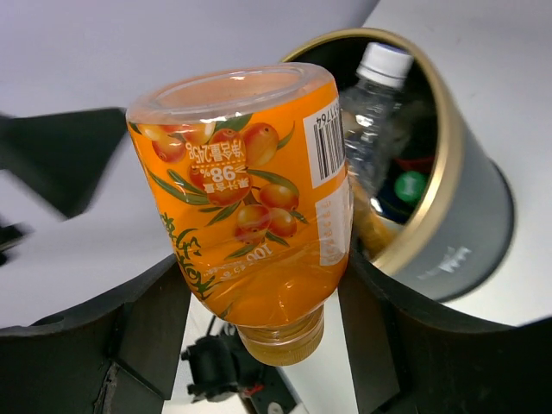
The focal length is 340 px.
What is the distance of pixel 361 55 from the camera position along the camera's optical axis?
0.293 m

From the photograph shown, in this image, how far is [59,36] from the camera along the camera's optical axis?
41.4 cm

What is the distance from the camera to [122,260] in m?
0.688

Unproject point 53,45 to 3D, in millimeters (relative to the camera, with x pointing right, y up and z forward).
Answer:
(-277, 203, 416)

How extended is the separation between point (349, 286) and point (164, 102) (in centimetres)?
8.6

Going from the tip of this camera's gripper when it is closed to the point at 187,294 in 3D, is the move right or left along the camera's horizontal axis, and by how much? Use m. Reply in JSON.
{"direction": "left", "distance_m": 0.030}

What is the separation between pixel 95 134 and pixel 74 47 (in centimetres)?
33.5

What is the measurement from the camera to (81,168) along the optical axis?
0.619 feet

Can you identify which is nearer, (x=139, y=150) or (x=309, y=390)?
(x=139, y=150)

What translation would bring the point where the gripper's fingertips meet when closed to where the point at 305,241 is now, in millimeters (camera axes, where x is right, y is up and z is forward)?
(14, 9, -45)

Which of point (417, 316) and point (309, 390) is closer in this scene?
point (417, 316)

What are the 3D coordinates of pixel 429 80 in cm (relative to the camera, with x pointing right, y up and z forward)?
(10.0, 8.5, 22.4)

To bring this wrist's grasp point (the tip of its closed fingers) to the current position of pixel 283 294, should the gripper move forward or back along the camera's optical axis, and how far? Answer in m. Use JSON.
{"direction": "back", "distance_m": 0.038}

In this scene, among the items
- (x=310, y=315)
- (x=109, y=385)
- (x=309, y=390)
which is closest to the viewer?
(x=109, y=385)

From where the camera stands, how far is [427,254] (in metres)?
0.245

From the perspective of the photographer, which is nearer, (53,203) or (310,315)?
(310,315)

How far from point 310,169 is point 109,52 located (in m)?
0.472

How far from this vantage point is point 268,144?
0.084 meters

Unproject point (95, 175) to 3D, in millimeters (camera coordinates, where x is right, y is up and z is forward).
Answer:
(-102, 19, 190)

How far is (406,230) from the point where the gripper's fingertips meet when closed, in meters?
0.108

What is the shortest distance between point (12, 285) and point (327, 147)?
28.24 inches

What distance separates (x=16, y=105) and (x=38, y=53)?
0.245 ft

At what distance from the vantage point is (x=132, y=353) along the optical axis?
8.4 centimetres

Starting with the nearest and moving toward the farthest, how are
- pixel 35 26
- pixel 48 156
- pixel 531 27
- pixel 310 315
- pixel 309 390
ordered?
pixel 310 315 < pixel 48 156 < pixel 35 26 < pixel 531 27 < pixel 309 390

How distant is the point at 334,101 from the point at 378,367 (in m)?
0.072

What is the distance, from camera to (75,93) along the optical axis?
460 mm

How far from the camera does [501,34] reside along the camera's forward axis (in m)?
0.452
